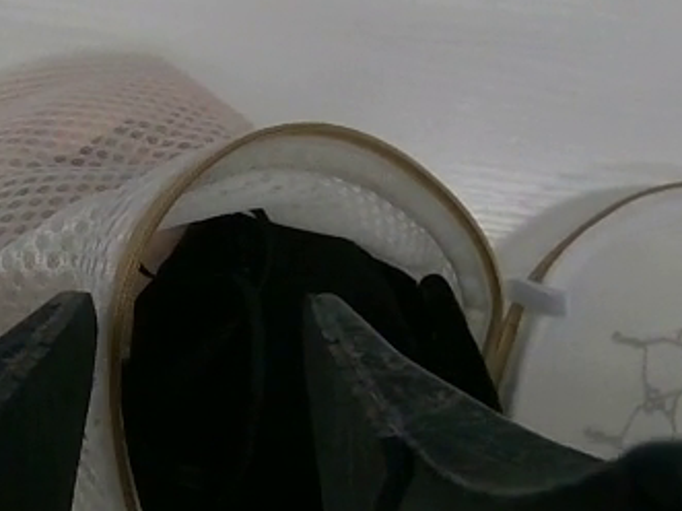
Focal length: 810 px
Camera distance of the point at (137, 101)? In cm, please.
27.4 centimetres
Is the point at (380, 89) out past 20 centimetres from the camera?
yes
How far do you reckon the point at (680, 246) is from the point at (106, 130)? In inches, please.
8.8 inches
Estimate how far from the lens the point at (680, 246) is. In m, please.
0.333 metres
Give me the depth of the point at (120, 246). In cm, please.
18.0 centimetres
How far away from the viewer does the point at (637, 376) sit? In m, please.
0.328 metres
